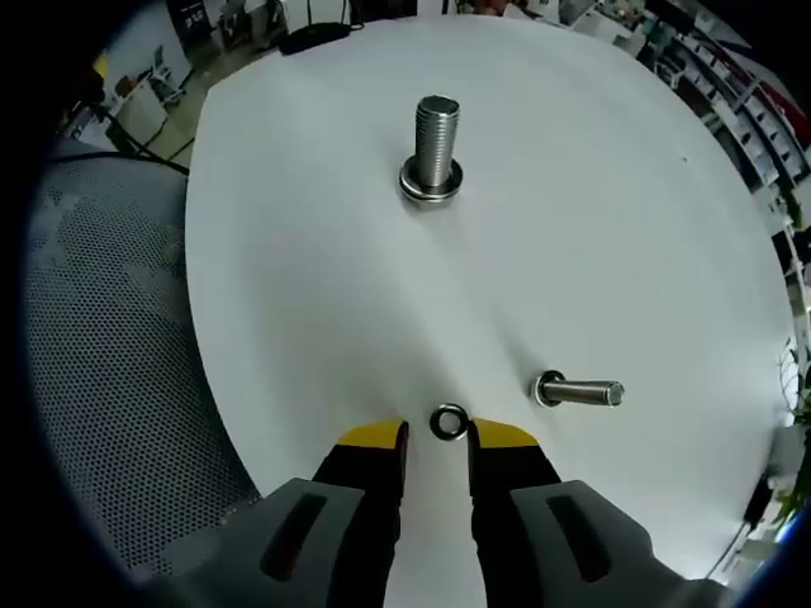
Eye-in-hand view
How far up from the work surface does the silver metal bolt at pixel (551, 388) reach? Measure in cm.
Its top is 6.1 cm up.
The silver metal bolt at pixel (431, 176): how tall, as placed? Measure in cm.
I'd say 6.7 cm.
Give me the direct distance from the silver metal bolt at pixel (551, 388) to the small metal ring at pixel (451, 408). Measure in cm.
Around 5.0 cm.
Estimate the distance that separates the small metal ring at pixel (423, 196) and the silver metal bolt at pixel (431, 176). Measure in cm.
That's roughly 1.3 cm.
